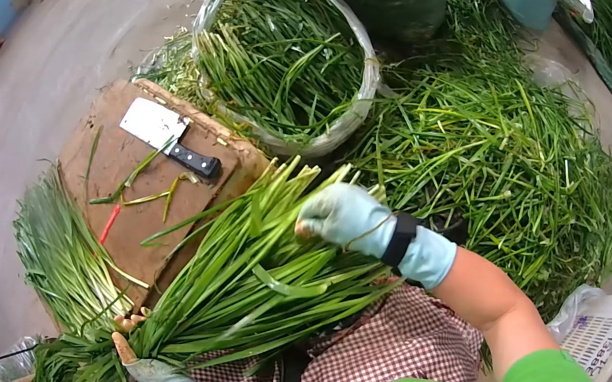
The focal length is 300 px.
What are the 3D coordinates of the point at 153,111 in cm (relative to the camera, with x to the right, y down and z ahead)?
(-28.5, -15.5, 48.9)

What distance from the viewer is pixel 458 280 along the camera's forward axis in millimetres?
280

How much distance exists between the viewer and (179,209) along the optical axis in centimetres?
43.0

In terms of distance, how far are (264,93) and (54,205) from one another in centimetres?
54.0

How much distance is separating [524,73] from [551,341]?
91.7cm

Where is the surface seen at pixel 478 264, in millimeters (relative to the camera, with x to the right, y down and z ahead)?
(192, 77, 278)

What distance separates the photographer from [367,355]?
0.359 m

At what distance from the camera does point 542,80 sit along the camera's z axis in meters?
0.663

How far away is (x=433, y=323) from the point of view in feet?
1.269

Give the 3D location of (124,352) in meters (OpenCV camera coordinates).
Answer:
(-0.233, 0.198, 0.281)

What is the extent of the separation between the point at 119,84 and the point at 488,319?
30.95 inches

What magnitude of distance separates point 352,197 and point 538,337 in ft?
0.828

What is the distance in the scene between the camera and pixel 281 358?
45.4 centimetres

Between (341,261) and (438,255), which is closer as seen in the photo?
(438,255)

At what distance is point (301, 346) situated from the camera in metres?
0.438

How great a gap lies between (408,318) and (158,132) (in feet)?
1.677

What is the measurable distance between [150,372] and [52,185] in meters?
0.499

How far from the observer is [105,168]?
0.482 metres

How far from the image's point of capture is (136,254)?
1.375 ft
